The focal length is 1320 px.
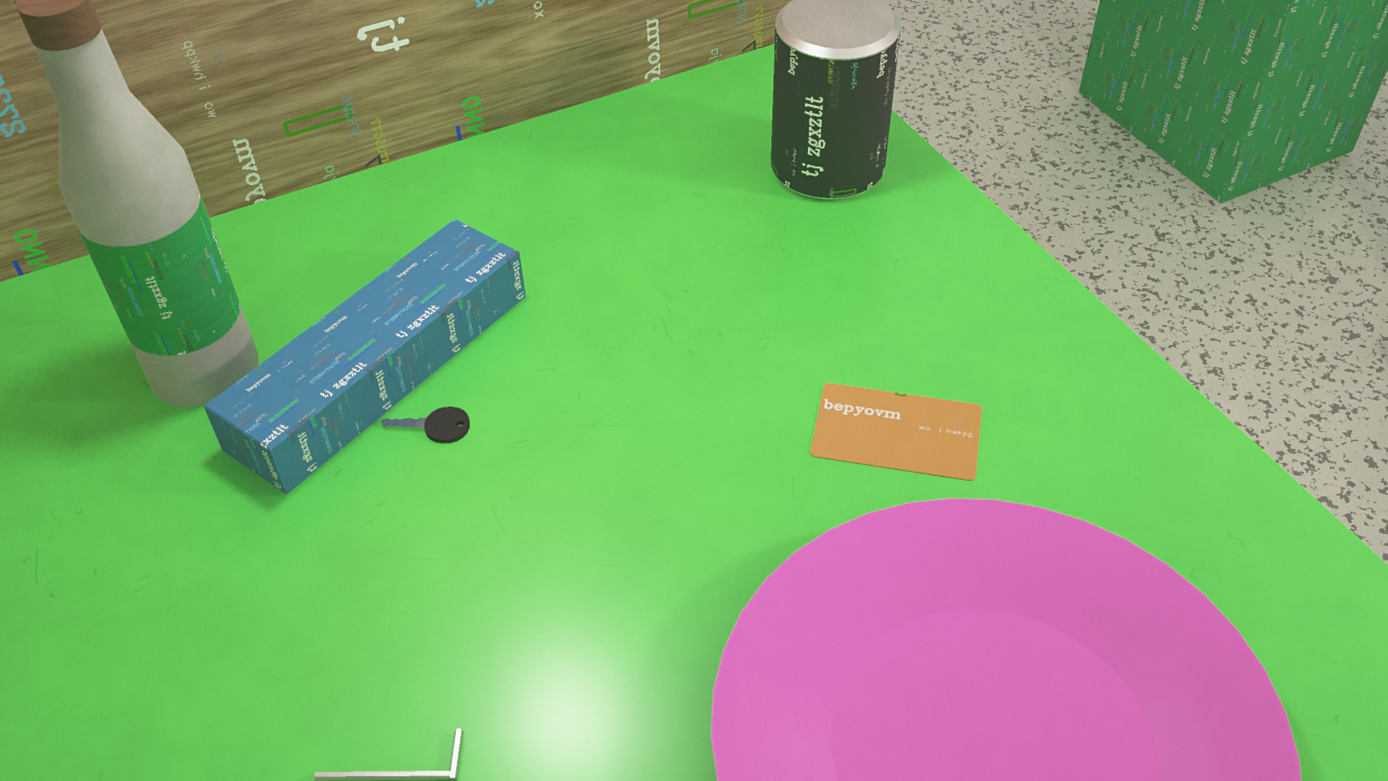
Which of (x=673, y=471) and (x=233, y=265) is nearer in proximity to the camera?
(x=673, y=471)

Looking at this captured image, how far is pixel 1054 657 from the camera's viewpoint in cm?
60.0

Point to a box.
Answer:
[366,355]

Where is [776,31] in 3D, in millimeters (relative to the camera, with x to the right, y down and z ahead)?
(49, -212, 777)

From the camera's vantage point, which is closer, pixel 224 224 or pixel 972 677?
pixel 972 677

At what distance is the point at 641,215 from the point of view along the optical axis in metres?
0.828

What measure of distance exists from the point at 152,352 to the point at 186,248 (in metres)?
0.070

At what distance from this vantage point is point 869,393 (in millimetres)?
719

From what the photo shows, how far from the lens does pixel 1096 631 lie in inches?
23.87

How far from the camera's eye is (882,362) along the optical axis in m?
0.736

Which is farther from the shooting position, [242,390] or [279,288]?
[279,288]

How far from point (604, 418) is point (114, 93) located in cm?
28.5

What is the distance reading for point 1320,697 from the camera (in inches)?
23.19

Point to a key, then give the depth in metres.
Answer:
[436, 424], 0.705 metres

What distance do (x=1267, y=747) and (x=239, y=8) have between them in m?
0.653

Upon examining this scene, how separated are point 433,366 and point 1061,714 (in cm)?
37.6

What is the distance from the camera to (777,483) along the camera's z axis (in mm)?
678

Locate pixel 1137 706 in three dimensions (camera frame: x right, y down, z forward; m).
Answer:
(0.196, 0.140, 0.583)

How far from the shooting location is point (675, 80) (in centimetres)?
93.0
